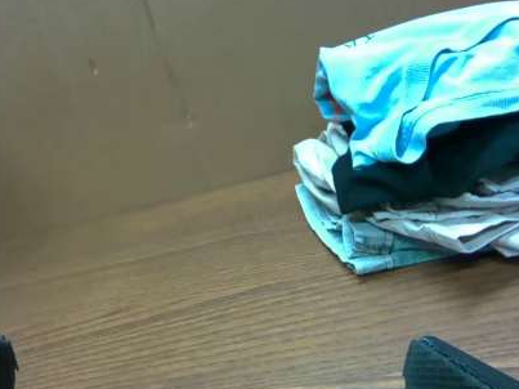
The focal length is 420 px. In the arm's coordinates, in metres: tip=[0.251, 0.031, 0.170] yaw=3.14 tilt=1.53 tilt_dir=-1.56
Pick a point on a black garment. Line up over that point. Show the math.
Black garment: pixel (491, 142)
Going straight down, the gripper lands: below the picture
Gap right in the picture ≈ 0.181 m
Gap up in the picture ≈ 0.210 m
Picture right, in the arm's axes = (cos(yaw), sin(yaw)) = (cos(3.14), sin(3.14)) = (-1.000, 0.002)
Picture up, in the arm's axes = (-sin(yaw), cos(yaw)) = (-0.002, -1.000)
Move = gap right * picture right + gap up * picture up = 0.181 * (-1.000, 0.002) + 0.210 * (-0.002, -1.000) = (-0.181, -0.210) m
Target = tip + move = (0.251, 0.031) + (-0.181, -0.210) = (0.070, -0.179) m
Length of the move = sqrt((-0.181)^2 + (-0.210)^2) = 0.277 m
Lined up already (within 0.02 m)? 0.277 >= 0.02, so no
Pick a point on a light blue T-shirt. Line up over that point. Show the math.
Light blue T-shirt: pixel (420, 77)
Going straight down, the gripper lands: below the picture
Gap right in the picture ≈ 0.158 m
Gap up in the picture ≈ 0.259 m
Picture right, in the arm's axes = (cos(yaw), sin(yaw)) = (cos(3.14), sin(3.14)) = (-1.000, 0.002)
Picture up, in the arm's axes = (-sin(yaw), cos(yaw)) = (-0.002, -1.000)
Move = gap right * picture right + gap up * picture up = 0.158 * (-1.000, 0.002) + 0.259 * (-0.002, -1.000) = (-0.159, -0.259) m
Target = tip + move = (0.251, 0.031) + (-0.159, -0.259) = (0.092, -0.228) m
Length of the move = sqrt((-0.159)^2 + (-0.259)^2) = 0.304 m
Lined up already (within 0.02 m)? 0.304 >= 0.02, so no
